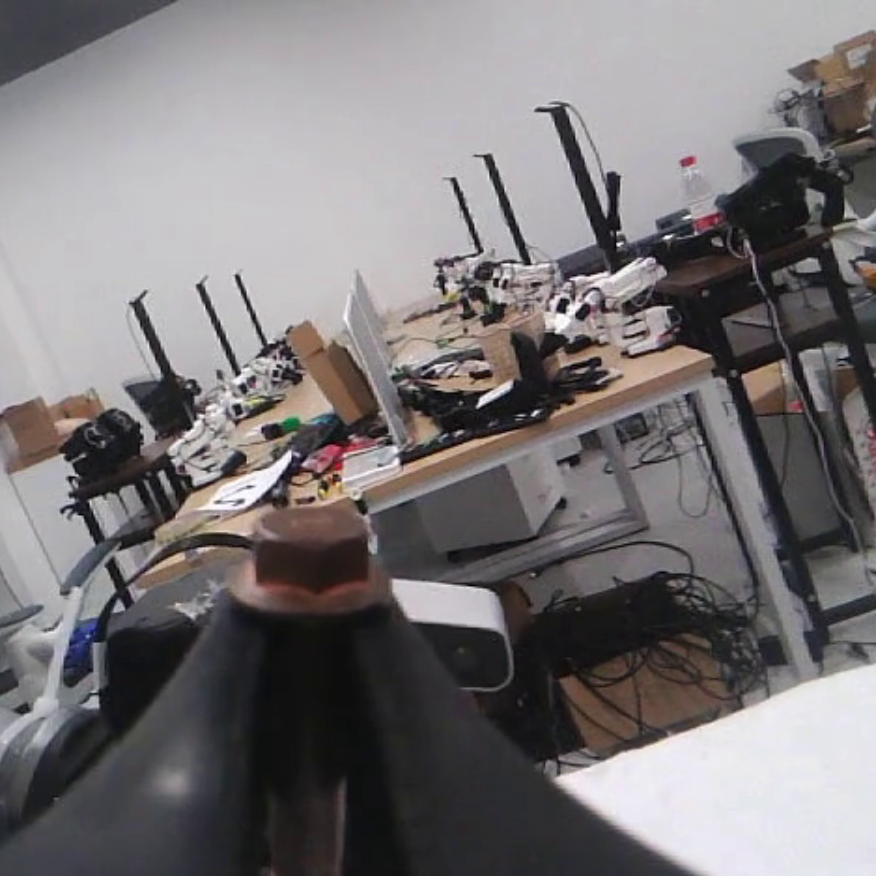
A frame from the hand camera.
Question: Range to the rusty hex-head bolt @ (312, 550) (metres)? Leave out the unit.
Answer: 0.102

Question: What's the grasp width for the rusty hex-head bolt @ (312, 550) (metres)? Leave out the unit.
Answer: 0.013

